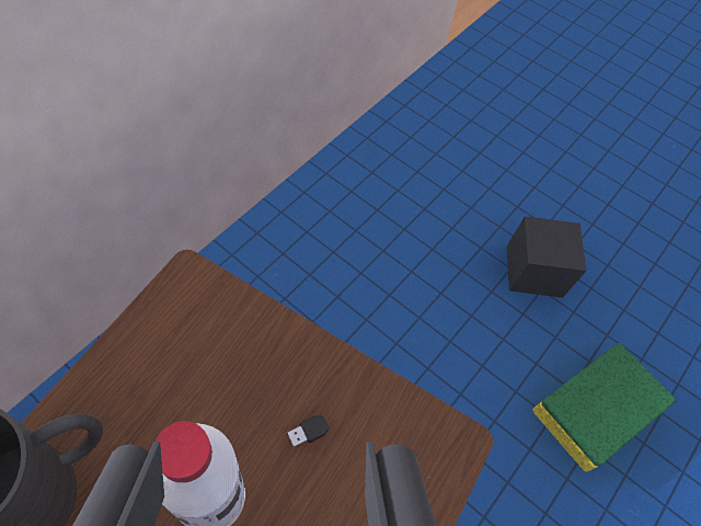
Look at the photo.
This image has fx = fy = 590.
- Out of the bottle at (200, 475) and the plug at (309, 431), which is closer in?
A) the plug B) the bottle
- B)
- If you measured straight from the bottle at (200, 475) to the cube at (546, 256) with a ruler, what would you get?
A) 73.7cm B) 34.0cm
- B)
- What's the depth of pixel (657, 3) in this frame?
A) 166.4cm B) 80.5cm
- B)
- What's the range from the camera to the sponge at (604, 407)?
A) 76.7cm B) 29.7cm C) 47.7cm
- C)
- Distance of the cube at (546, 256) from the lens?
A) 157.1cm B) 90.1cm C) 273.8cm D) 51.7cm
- D)
